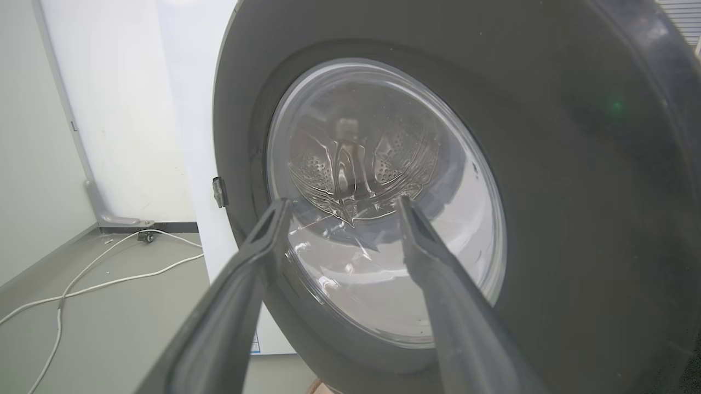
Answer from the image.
(1) depth from camera for the surface at (111, 256)
Options: 1.836 meters | 3.453 meters | 6.491 meters | 0.977 meters
Solution: 0.977 meters
(2) Relative to the camera, is the surface at (163, 212) nearer than the surface at (145, 350)?
Options: Yes | No
Solution: No
(3) Measure the surface at (103, 233) to the surface at (163, 212), straight line.
Options: 0.493 meters | 0.273 meters | 1.607 meters | 0.890 meters
Solution: 0.273 meters
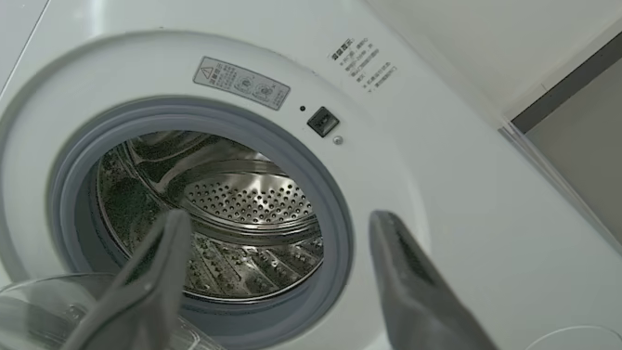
(4) depth from camera for the surface at (252, 242)
Options: 0.574 meters | 0.896 meters
Solution: 0.896 meters
(5) Relative to the camera, is the surface at (539, 119) nearer than the surface at (32, 111)?
Options: Yes | No
Solution: No
(6) Measure the surface at (32, 111) to the surface at (539, 119), straight line.
Options: 0.941 meters | 0.564 meters | 0.203 meters | 0.338 meters
Solution: 0.941 meters
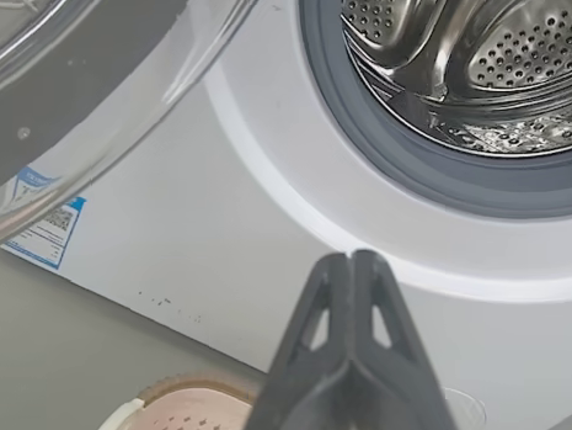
(7) depth from camera for the surface at (516, 296)
Options: 1.804 meters | 0.524 meters | 0.282 meters | 0.972 meters
Solution: 0.524 meters
(8) Relative to the camera, is the surface at (416, 73) nearer than the surface at (37, 306)?
Options: No | Yes
Solution: No
(9) Measure the surface at (37, 306) to the surface at (345, 77), straight line.
Options: 0.391 meters | 0.209 meters | 1.371 meters | 0.732 meters
Solution: 0.391 meters
